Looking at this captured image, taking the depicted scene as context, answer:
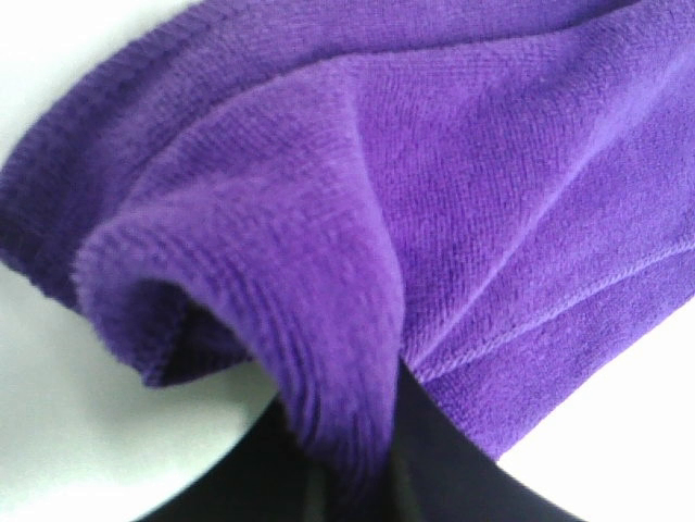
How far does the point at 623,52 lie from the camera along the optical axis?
0.475ft

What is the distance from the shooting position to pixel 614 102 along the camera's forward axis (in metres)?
0.145

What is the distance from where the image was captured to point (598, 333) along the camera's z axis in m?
0.172

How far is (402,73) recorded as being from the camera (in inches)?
4.82

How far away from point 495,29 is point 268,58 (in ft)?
0.206

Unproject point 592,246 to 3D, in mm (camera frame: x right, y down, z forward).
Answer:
(74, 3, 162)

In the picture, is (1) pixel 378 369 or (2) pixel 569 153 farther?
(2) pixel 569 153

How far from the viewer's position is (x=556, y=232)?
154 mm

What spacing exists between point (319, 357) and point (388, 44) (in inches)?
3.04

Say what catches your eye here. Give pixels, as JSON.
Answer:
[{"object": "cloth", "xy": [358, 218]}]

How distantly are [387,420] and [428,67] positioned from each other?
0.267ft

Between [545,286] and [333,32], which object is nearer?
[333,32]

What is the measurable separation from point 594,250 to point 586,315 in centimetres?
2.2

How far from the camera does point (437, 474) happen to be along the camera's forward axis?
6.9cm

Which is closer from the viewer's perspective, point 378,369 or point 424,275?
point 378,369

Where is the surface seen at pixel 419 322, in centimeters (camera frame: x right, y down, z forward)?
(1.7, 1.9, 12.2)

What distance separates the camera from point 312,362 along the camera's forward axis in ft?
0.266

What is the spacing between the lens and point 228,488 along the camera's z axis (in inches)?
2.59
